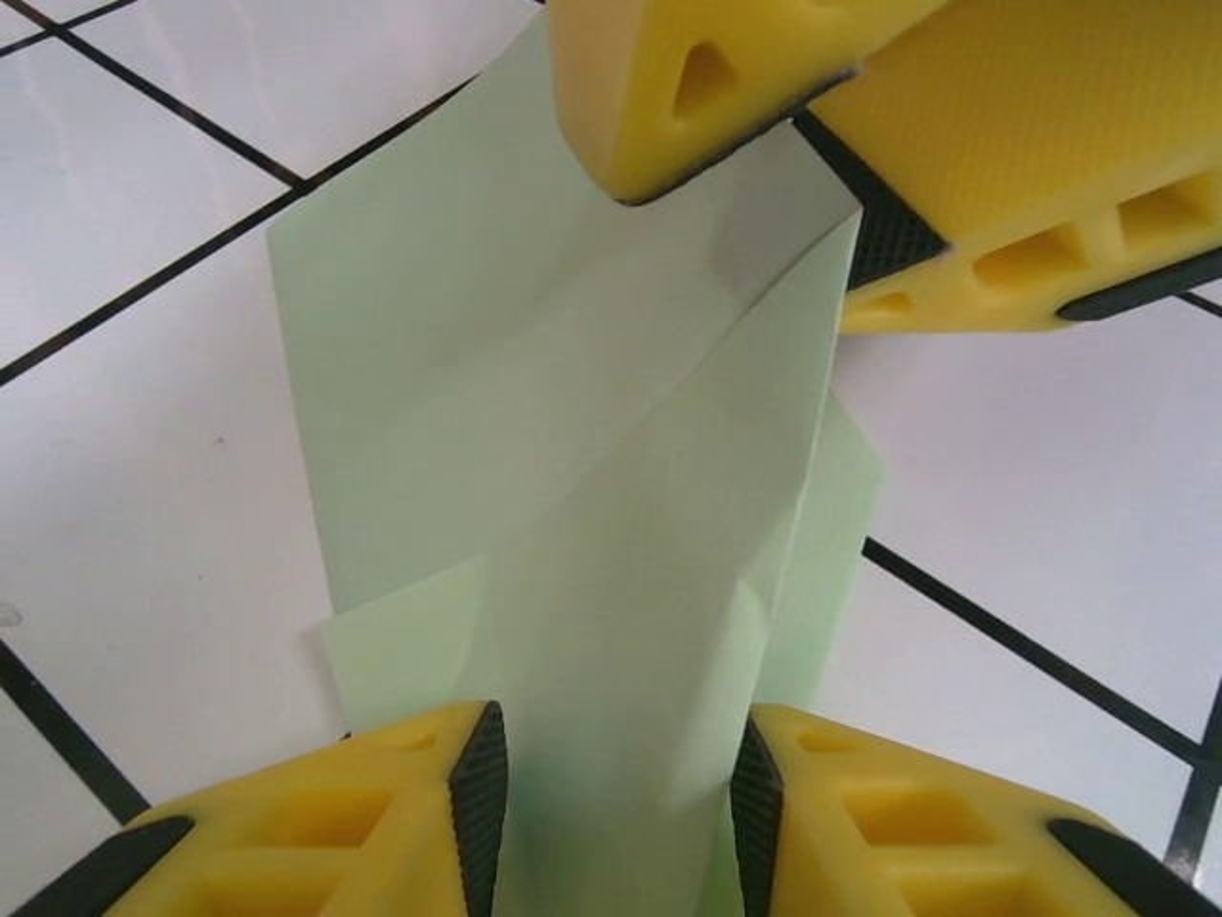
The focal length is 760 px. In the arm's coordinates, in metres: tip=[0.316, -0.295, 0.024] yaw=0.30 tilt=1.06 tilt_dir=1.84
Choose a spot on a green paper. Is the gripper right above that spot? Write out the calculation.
Green paper: pixel (575, 480)
Going straight down, the gripper lands at: (614, 759)
Error right in the image ≈ -0.007 m
Error up in the image ≈ 0.046 m
Image right, in the arm's axes = (cos(yaw), sin(yaw)) = (cos(0.30), sin(0.30)) = (0.955, 0.296)
Image up, in the arm's axes = (-sin(yaw), cos(yaw)) = (-0.296, 0.955)
Move = error right × image right + error up × image up = -0.007 × (0.955, 0.296) + 0.046 × (-0.296, 0.955) = (-0.020, 0.042) m
Goal = tip + move = (0.316, -0.295) + (-0.020, 0.042) = (0.296, -0.253) m
Length of the move = √((-0.020)² + 0.042²) = 0.047 m
Lined up (within 0.02 m)? 0.047 ≥ 0.02, so no
